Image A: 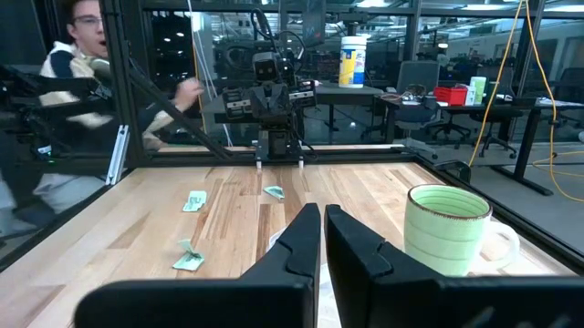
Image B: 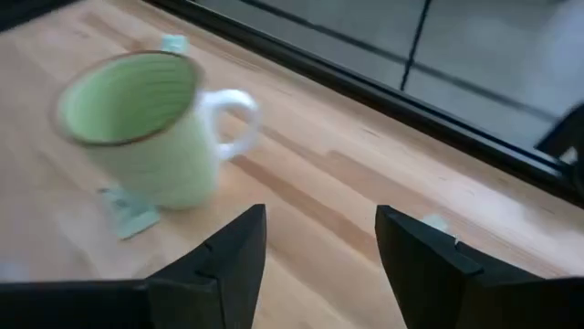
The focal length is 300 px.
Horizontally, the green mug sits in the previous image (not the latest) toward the right.
